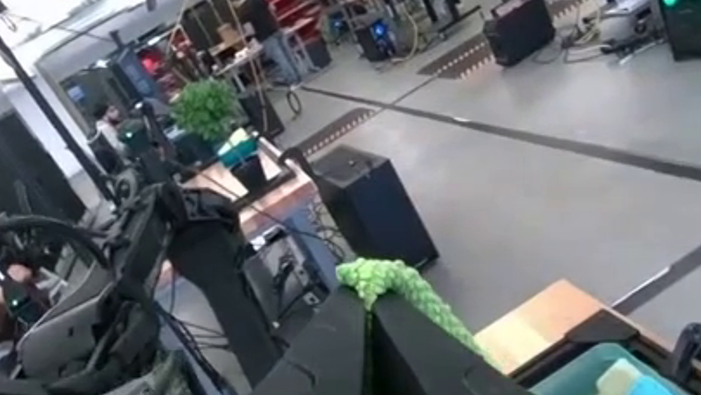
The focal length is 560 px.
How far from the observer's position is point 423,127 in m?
4.32

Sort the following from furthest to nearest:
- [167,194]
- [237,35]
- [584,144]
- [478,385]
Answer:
1. [237,35]
2. [584,144]
3. [167,194]
4. [478,385]

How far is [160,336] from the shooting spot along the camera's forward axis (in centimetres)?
36.7

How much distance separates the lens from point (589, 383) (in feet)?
1.96

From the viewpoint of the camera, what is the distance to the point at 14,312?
6.229 feet

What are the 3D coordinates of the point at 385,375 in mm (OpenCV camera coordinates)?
(5, 28, 88)

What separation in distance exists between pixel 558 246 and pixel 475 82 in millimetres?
2542

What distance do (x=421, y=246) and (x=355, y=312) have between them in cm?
252.7

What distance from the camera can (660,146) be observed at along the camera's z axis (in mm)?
2645

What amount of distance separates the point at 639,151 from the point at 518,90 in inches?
58.45

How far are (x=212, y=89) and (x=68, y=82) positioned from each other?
3.71 metres

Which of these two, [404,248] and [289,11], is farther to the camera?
[289,11]

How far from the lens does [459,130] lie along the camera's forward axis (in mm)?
3925

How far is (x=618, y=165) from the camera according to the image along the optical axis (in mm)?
2657

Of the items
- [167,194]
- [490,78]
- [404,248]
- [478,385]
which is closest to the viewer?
[478,385]

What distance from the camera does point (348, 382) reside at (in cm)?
6.9

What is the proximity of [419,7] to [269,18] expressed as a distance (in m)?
1.53

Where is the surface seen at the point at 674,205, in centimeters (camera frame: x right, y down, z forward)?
(124.1, 3.2, 223.8)

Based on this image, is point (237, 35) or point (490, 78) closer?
point (490, 78)

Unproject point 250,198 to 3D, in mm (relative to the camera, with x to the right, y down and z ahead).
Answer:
(-341, 4, 1893)

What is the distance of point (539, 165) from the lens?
3003 millimetres

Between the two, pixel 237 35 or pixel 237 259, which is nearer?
pixel 237 259

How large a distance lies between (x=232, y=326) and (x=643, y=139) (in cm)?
267.9
